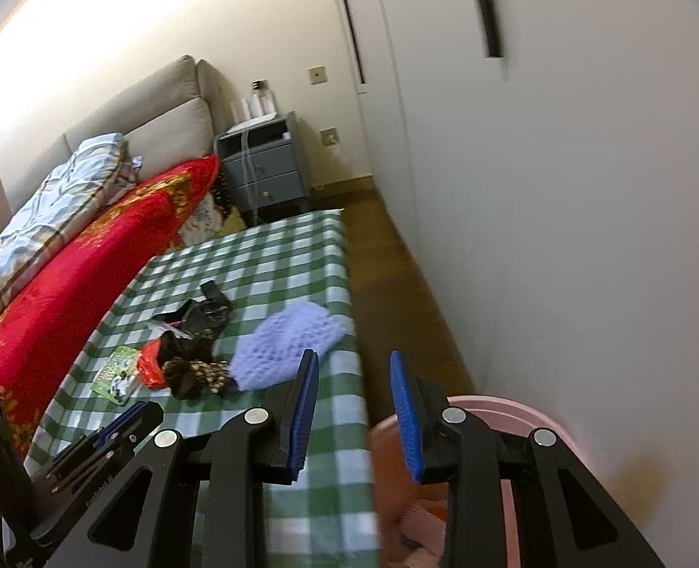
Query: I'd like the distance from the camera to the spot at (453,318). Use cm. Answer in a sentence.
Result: The depth of the spot at (453,318) is 61.5 centimetres.
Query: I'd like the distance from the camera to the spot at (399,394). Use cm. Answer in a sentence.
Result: The depth of the spot at (399,394) is 9.6 centimetres.
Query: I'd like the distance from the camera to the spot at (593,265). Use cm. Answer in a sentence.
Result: The depth of the spot at (593,265) is 17.5 centimetres.
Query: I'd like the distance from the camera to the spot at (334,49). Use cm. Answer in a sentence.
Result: The depth of the spot at (334,49) is 119.8 centimetres.
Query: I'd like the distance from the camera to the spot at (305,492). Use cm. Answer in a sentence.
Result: The depth of the spot at (305,492) is 20.2 centimetres.
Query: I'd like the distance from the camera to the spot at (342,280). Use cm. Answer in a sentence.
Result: The depth of the spot at (342,280) is 43.0 centimetres.
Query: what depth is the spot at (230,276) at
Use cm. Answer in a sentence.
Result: The scene depth at the spot at (230,276) is 50.8 centimetres.
